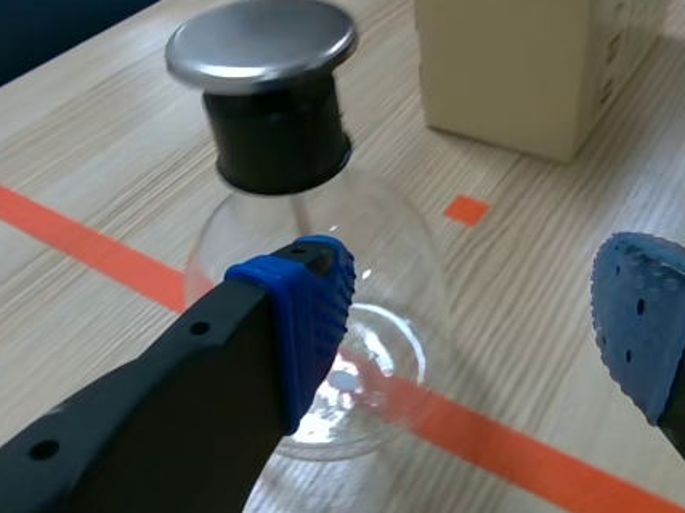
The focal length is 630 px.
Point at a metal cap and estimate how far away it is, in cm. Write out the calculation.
Position in the image: (263, 44)
Endpoints: (168, 62), (355, 27)
Span in the image = sqrt((355 - 168)^2 + (62 - 27)^2) = 190 px
Real span: about 4.8 cm
Distance from the camera = focal length * real span / span in the image = 630 * 4.8 / 190 = 15.9 cm
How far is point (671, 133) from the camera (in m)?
0.373
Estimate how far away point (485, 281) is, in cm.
30.1
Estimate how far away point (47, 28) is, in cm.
53.1
